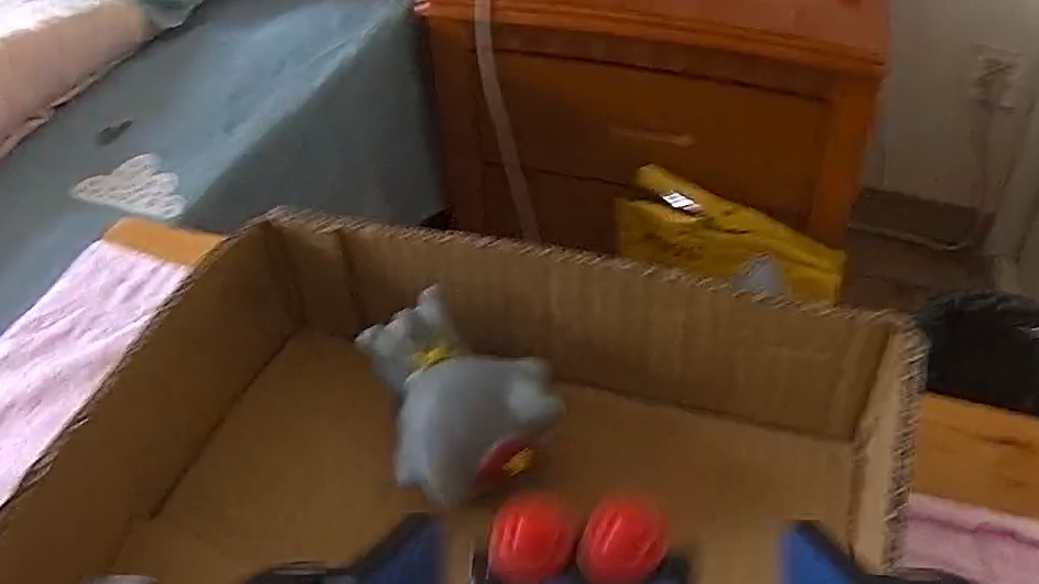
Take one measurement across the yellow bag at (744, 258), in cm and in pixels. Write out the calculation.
Real span ≈ 25.7 cm
Edges: (617, 200), (839, 301)
Span in pixels = √((839 − 617)² + (301 − 200)²) = 244 px
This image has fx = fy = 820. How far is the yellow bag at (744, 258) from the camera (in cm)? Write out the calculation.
Depth = focal length × real span / span in pixels = 820 × 25.7 / 244 = 86.4 cm
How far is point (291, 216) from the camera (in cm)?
30.4
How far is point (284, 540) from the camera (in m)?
0.268
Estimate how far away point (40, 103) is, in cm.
66.2
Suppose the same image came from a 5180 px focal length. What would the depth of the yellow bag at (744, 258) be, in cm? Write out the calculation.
Depth = focal length × real span / span in pixels = 5180 × 25.7 / 244 = 545.6 cm
